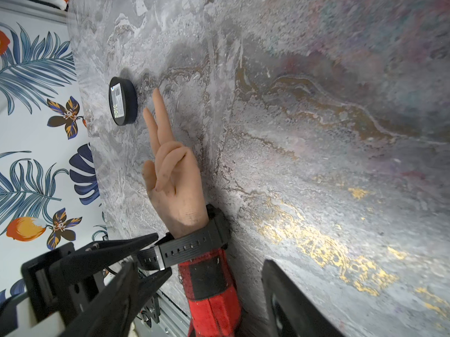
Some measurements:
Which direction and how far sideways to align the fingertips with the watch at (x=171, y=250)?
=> Maybe 3.2 cm left.
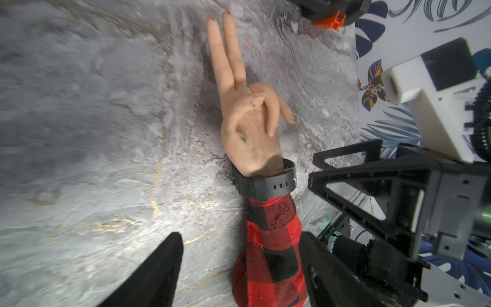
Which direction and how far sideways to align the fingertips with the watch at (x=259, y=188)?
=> Maybe 2.0 cm right.
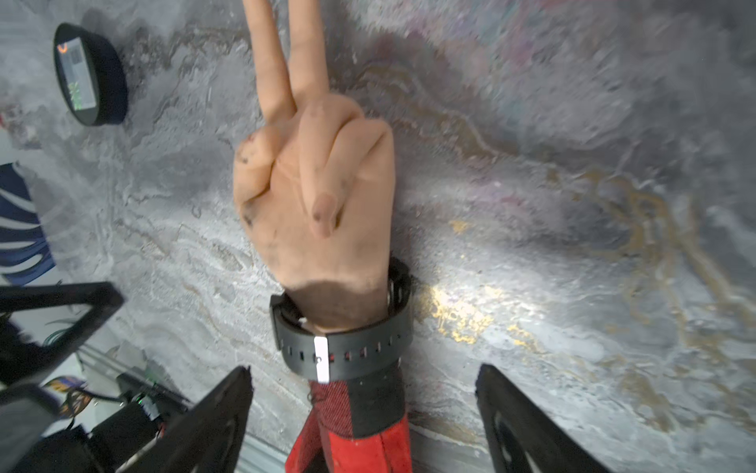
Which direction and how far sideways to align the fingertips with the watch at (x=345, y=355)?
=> Maybe 1.1 cm left.
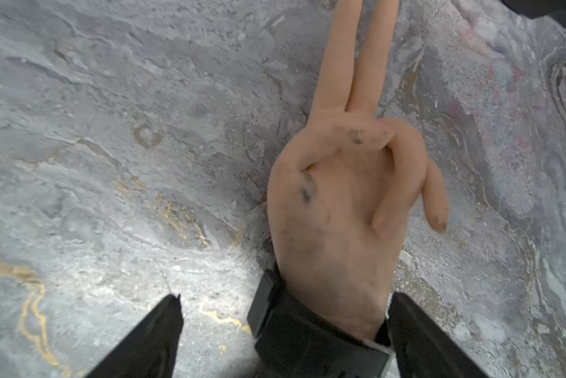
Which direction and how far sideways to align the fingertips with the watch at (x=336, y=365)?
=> Maybe 2.0 cm right.
